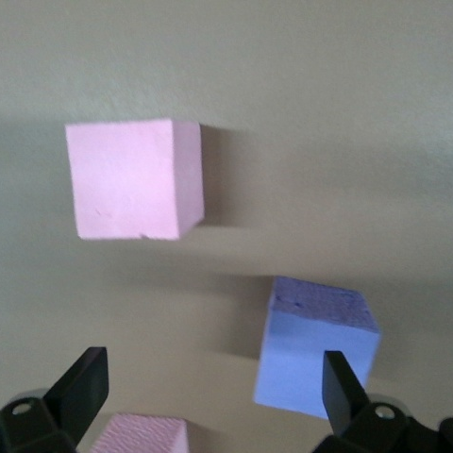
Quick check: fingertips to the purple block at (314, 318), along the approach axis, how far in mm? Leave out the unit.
38
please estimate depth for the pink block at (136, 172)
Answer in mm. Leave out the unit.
194
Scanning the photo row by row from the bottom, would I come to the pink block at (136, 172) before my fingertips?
no
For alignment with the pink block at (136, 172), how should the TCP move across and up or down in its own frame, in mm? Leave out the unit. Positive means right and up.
[-44, 90]
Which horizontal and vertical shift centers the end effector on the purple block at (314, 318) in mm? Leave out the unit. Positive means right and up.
[52, 11]
